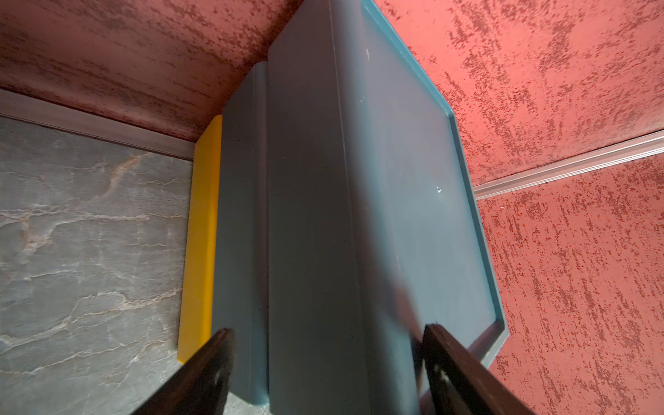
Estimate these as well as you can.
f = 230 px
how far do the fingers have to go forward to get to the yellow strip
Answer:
About 0.108 meters
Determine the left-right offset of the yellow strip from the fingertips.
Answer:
Left by 0.110 meters
